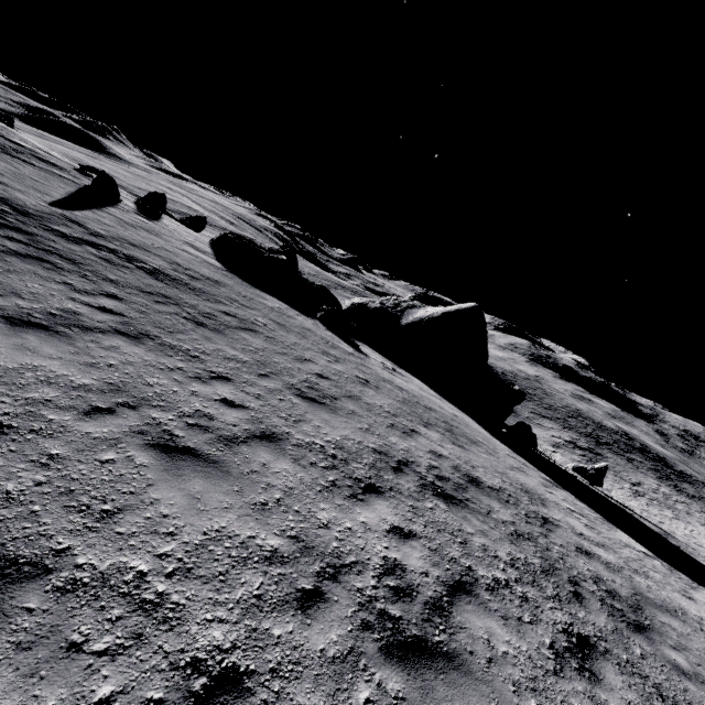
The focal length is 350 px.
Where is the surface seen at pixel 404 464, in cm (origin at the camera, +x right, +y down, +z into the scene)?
(126, 268, 846)

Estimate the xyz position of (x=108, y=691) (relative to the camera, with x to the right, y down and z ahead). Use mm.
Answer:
(-1905, 2644, 2752)

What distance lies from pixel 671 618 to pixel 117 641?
10747mm

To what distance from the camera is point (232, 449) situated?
5996 mm

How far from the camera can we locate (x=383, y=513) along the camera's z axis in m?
6.36

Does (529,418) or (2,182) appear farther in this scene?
(529,418)

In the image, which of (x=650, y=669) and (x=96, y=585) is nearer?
(x=96, y=585)

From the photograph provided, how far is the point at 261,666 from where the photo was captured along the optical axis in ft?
11.0

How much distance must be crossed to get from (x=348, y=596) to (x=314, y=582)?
48 centimetres

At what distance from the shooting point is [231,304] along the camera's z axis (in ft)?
44.3

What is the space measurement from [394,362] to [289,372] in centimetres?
1356

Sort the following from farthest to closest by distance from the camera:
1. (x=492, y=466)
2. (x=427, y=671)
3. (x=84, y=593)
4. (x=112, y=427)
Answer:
(x=492, y=466)
(x=112, y=427)
(x=427, y=671)
(x=84, y=593)

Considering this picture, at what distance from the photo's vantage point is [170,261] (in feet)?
48.6

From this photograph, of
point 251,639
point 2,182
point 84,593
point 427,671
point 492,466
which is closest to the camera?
point 84,593

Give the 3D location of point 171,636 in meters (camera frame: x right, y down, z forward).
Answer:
(-1.67, 2.62, 3.25)

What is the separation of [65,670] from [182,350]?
645 centimetres

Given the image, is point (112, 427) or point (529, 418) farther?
point (529, 418)

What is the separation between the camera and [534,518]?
9219 millimetres

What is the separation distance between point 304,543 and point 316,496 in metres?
1.06

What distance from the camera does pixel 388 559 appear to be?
538 cm

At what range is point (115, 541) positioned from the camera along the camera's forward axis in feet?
12.4

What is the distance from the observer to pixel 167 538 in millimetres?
4082

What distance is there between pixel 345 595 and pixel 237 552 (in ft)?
4.81
